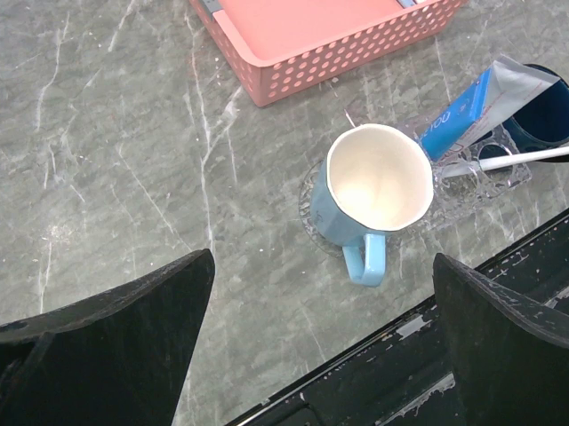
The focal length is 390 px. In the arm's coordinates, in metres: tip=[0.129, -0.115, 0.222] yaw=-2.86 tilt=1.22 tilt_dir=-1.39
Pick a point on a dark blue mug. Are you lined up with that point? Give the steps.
Dark blue mug: pixel (544, 124)
Where the gripper would land if it went straight down: (269, 306)
Offset right in the picture ~ 0.278 m
Offset up in the picture ~ 0.198 m
Picture right, in the arm's axes = (cos(yaw), sin(yaw)) = (cos(-2.86), sin(-2.86)) = (-0.961, -0.278)
Picture up, in the arm's axes = (-sin(yaw), cos(yaw)) = (0.278, -0.961)
Move = offset right * picture right + offset up * picture up = 0.278 * (-0.961, -0.278) + 0.198 * (0.278, -0.961) = (-0.212, -0.268) m
New position = tip + move = (0.129, -0.115) + (-0.212, -0.268) = (-0.083, -0.383) m
Length of the move = sqrt((-0.212)**2 + (-0.268)**2) = 0.342 m
Lined up (within 0.02 m)? 0.342 >= 0.02, so no
